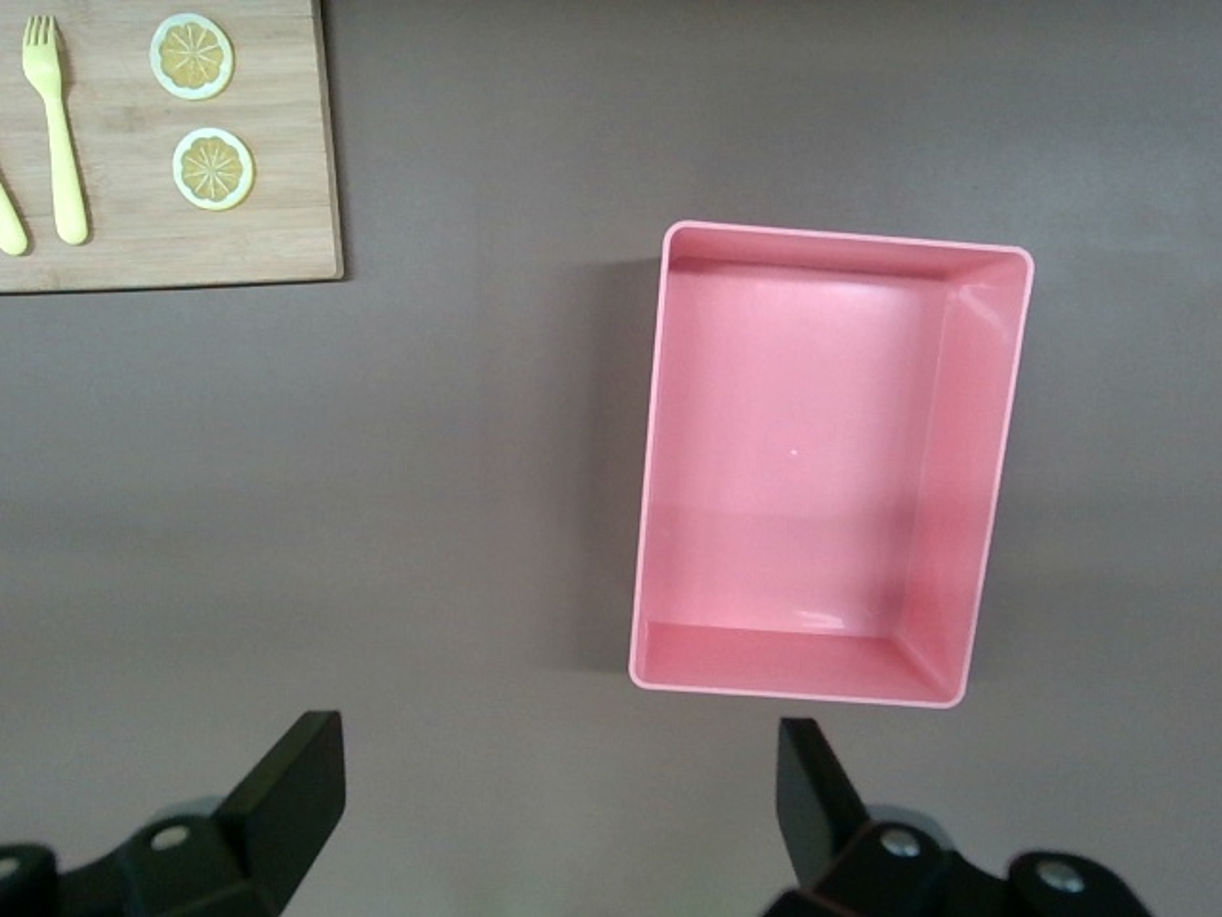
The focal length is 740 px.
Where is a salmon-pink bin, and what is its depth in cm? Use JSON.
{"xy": [833, 392], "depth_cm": 58.4}
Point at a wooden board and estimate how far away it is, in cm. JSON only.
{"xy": [155, 239], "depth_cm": 56.3}
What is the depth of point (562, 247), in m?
0.570
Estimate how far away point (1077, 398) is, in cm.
58.5
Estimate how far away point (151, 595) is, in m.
0.621
